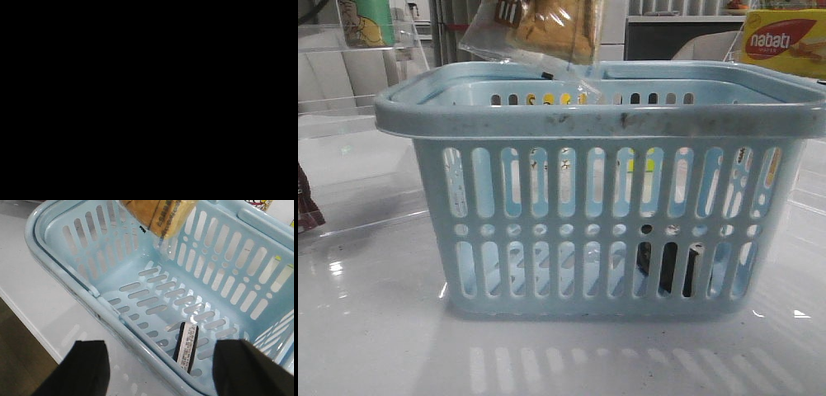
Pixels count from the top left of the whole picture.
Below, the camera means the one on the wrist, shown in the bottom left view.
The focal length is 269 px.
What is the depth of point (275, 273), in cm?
34.9
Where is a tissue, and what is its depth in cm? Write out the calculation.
Position in the image: (188, 346)
Opposite edges: (176, 344), (196, 349)
Size in the image = sqrt((196 - 176)**2 + (349 - 344)**2) = 21 px
True size ~ 2.7 cm
Depth = focal length * true size / size in the image = 269 * 2.7 / 21 = 34.6 cm
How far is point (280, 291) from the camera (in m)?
0.358
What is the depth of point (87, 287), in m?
0.266
